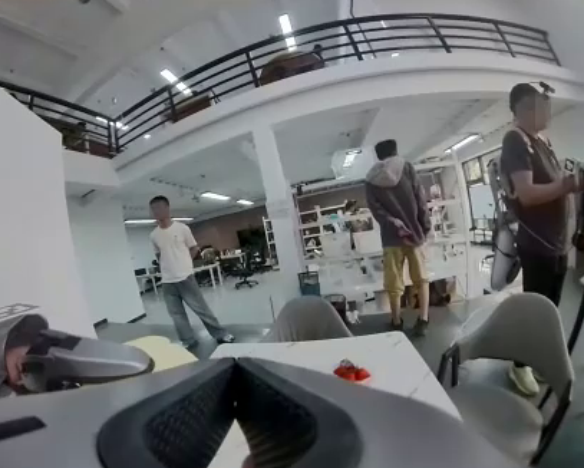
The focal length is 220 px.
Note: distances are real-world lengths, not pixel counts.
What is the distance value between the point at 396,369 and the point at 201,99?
11.406 ft

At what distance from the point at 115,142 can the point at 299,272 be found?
371.5cm

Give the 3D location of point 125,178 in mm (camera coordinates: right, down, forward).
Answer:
(-2545, -939, 2691)

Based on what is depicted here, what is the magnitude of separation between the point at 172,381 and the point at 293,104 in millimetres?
2660

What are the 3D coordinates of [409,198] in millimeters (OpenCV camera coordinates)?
(951, -284, 1724)

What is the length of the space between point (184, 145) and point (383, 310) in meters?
3.247

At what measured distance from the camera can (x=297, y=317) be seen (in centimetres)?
107.0

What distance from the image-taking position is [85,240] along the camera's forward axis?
2.882m

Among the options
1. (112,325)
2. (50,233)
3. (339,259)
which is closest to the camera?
(50,233)

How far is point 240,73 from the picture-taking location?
2.494m

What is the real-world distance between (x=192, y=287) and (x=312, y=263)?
1.383 metres

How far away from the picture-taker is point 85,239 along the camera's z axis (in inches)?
113.66

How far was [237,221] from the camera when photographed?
5.769m

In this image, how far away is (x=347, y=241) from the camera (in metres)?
2.439

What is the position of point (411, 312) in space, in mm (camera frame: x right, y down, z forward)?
(1425, 873, 2405)

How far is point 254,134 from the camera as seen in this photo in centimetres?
237.3

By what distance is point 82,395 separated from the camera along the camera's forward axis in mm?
37

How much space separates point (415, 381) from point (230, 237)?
5.710m

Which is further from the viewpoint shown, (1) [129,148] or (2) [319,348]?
(1) [129,148]

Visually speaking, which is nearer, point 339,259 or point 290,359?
point 290,359

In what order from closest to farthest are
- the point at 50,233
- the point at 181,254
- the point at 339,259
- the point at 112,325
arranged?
the point at 50,233 → the point at 181,254 → the point at 339,259 → the point at 112,325

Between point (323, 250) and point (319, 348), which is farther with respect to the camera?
point (323, 250)

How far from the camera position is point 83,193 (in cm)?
280.2
